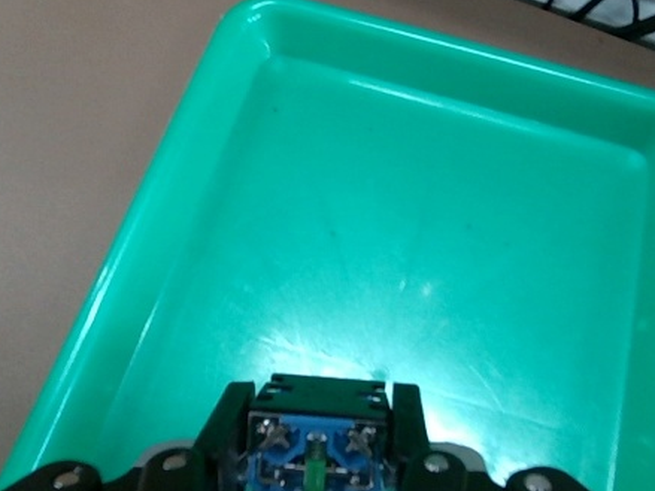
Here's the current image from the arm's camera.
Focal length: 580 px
what is distance of the green tray near (448, 224) to the camera
Give it in inches.
11.0
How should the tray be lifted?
By its raised rim, kept level.
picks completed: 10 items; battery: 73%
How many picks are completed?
10 items have been picked so far.
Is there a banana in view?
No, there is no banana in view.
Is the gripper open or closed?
The fingertips are out of view, so I can't tell whether it's open or closed.
Give the depth of the spot at (306, 405) relative to the camera. Give it in inches.
5.7
